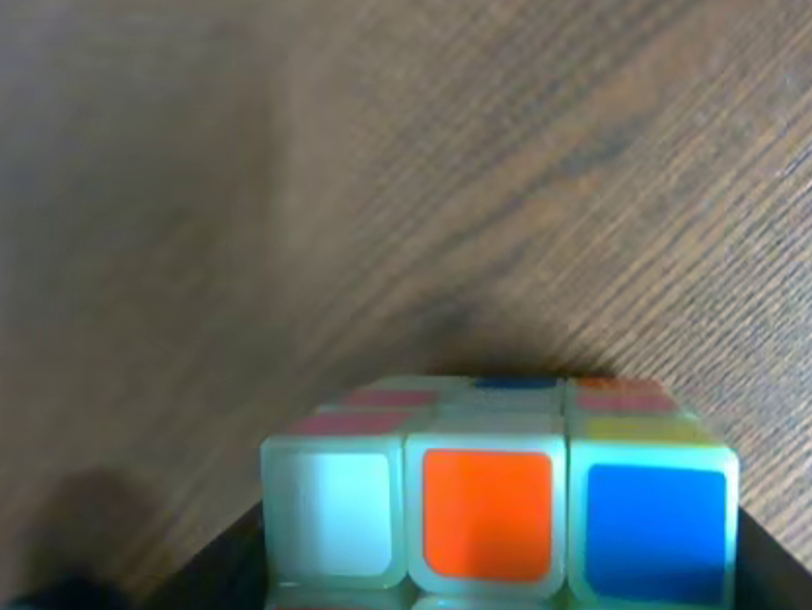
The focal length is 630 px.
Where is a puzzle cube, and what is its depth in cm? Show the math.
Pixel: (655, 472)
Endpoints: (569, 507), (737, 516)
Apparent size = √((737 − 569)² + (516 − 507)²) = 168 px
Real size ≈ 1.8 cm
Distance from the camera = focal length × real size ÷ apparent size = 630 × 1.8 ÷ 168 = 6.8 cm
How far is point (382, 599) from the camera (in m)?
0.07
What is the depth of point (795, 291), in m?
0.13
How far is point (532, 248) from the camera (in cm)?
13.8
